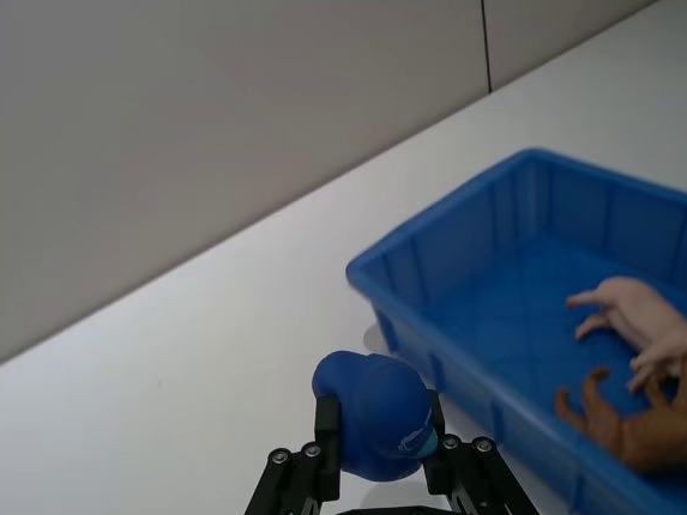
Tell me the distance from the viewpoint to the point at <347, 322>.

roughly 353 millimeters

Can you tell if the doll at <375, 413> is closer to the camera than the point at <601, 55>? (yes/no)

yes

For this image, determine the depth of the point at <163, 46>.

roughly 390 millimeters

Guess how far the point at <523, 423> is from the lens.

roughly 189 millimeters

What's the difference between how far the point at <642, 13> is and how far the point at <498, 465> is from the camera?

roughly 531 millimeters

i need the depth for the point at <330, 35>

roughly 462 millimeters

